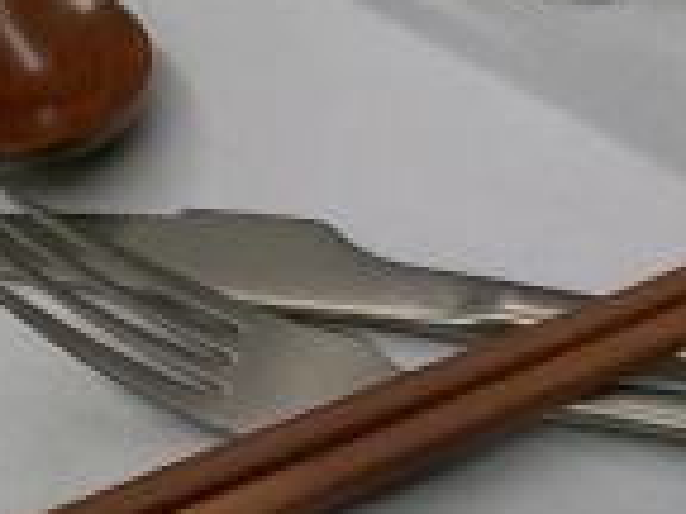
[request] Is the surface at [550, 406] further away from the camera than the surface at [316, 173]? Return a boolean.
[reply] False
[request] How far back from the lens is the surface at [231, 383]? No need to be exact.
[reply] 15 centimetres.
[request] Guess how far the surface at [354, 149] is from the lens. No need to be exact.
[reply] 19 centimetres.
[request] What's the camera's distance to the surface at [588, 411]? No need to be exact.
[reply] 14 centimetres.
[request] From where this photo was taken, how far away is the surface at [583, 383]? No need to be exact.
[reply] 14 centimetres.
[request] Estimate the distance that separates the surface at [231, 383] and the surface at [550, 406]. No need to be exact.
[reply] 5 centimetres.
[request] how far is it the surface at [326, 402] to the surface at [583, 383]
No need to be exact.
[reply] 4 centimetres.
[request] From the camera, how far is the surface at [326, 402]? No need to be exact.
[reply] 15 centimetres.
